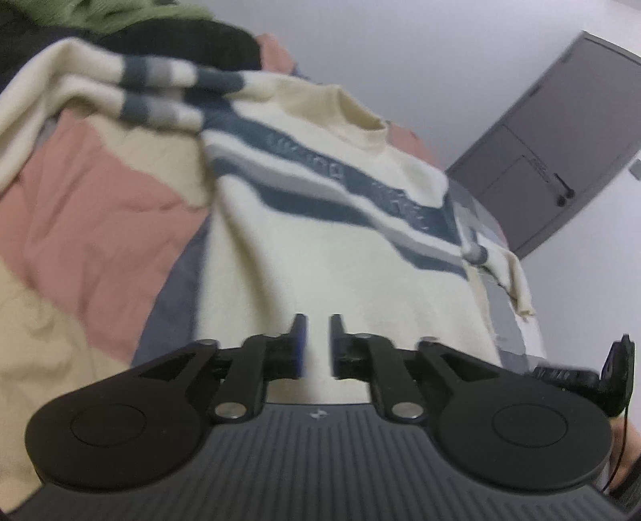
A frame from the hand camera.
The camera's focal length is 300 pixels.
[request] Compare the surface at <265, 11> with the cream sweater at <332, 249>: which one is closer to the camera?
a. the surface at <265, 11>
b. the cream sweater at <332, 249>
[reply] b
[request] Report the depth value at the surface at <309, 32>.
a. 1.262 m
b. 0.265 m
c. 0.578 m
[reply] a
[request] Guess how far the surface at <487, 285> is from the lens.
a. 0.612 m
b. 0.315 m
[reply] a
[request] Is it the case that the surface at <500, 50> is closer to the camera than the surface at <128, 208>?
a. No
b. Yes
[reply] a
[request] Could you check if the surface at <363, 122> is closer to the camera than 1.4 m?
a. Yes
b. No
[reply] a
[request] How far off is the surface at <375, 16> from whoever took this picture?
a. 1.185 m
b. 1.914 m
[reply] a
